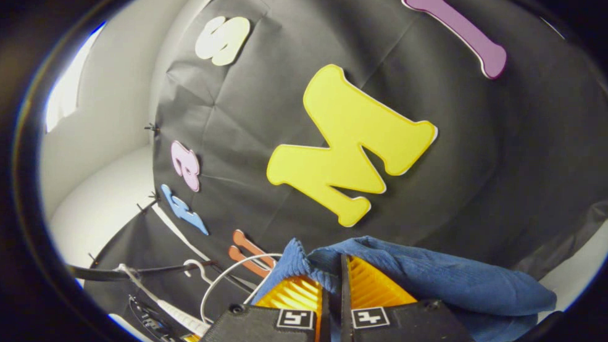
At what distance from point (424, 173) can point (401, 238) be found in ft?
0.67

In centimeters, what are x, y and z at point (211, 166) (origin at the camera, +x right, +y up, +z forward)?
(-31.2, 1.7, 61.2)

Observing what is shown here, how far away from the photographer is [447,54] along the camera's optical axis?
9.56 inches

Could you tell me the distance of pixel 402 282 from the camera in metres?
0.11

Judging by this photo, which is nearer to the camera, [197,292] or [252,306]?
[252,306]

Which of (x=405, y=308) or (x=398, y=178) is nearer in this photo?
(x=405, y=308)

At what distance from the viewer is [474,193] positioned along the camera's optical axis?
31.7 cm

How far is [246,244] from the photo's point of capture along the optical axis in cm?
67.9

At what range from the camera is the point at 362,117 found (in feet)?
1.19

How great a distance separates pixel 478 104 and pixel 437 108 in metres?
0.10

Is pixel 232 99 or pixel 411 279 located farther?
pixel 232 99

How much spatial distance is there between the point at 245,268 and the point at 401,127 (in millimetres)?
889

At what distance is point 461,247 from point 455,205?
0.18 m

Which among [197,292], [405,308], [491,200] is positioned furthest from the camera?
[197,292]

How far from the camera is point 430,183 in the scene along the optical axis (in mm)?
353

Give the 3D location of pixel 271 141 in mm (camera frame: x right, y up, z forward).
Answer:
(-81, 81, 475)

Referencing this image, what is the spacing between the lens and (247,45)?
0.42 m

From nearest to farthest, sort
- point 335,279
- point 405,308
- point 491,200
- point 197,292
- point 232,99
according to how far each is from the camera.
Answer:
1. point 405,308
2. point 335,279
3. point 491,200
4. point 232,99
5. point 197,292

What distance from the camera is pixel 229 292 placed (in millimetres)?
747

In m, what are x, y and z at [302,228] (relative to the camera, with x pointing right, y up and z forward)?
(-0.007, -0.182, 0.530)

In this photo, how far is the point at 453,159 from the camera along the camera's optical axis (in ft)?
1.04

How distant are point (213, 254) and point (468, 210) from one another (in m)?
1.07

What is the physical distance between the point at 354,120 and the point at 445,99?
7.63 inches
